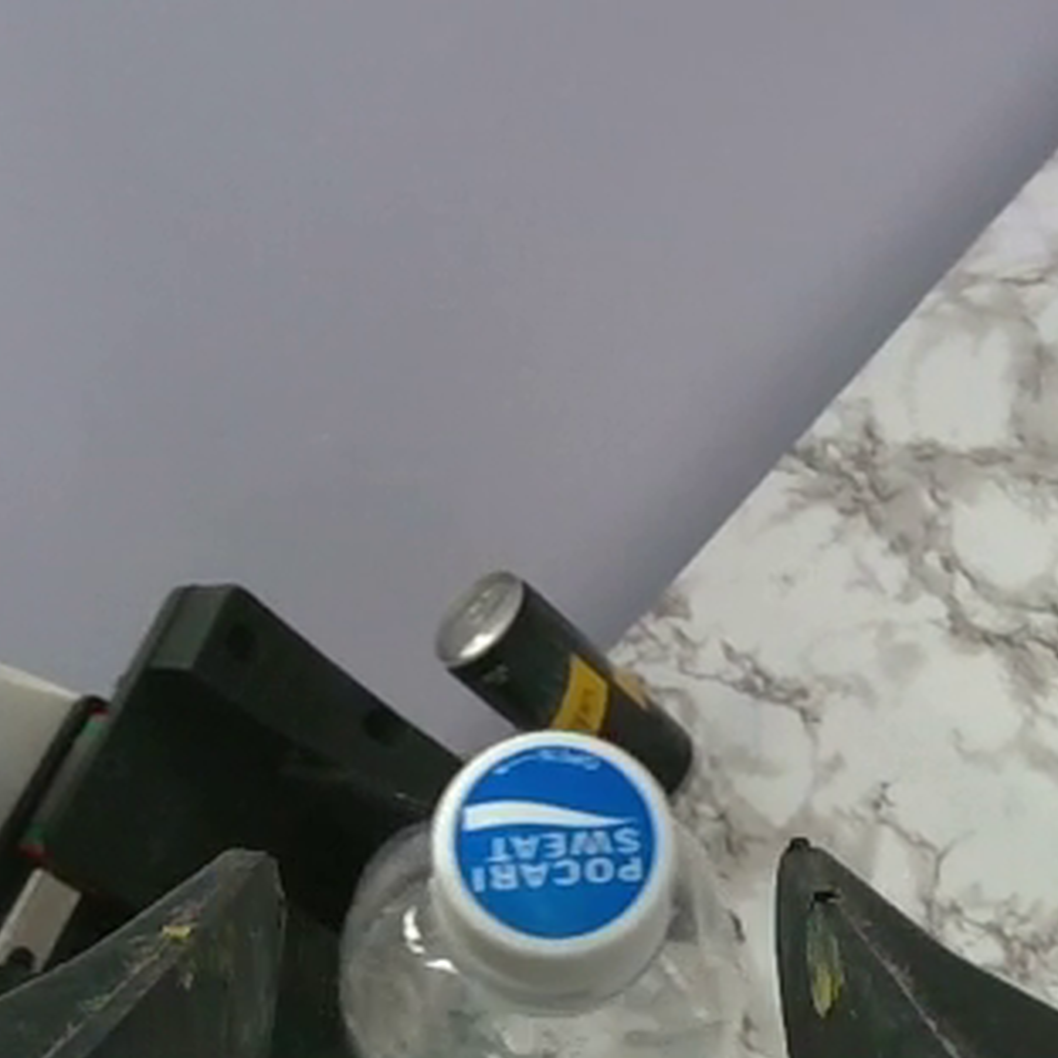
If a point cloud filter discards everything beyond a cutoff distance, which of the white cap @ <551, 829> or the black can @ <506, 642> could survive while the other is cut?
the white cap

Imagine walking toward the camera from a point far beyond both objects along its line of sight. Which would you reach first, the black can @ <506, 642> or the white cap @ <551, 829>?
the black can

